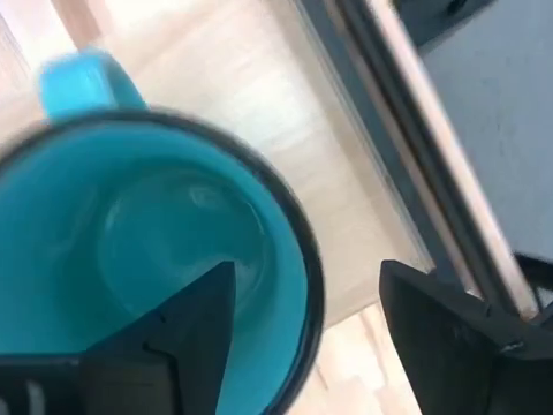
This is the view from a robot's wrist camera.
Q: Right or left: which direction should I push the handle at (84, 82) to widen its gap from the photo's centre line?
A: left
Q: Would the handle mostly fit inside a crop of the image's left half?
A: yes
